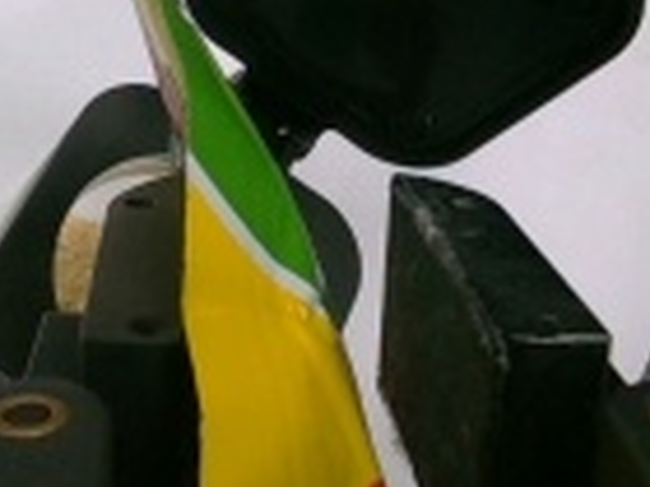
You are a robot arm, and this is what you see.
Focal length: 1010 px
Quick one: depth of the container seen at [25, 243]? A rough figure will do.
194 mm

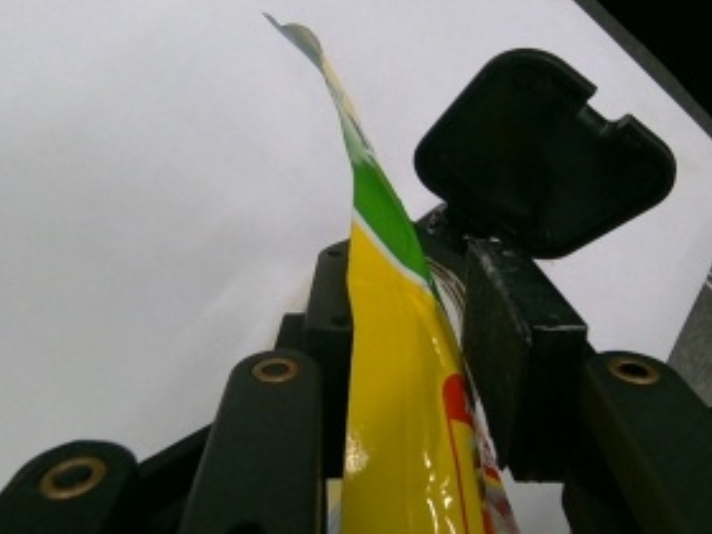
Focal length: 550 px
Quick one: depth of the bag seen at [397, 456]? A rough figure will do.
84 mm

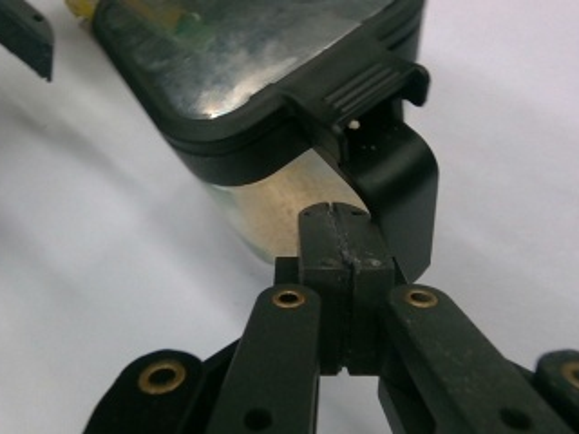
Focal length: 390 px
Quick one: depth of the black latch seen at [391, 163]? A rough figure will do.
79 mm

